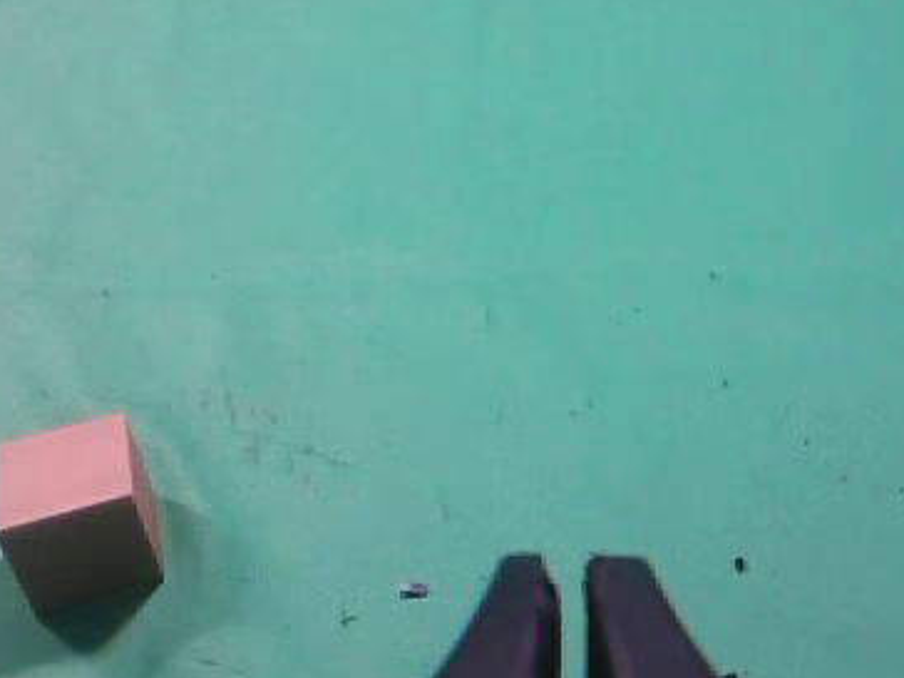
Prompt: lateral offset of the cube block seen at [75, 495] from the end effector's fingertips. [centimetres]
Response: left: 10.7 cm

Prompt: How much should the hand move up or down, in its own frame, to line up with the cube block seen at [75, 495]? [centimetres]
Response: down: 8.0 cm

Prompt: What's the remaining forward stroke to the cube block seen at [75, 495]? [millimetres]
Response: around 135 mm

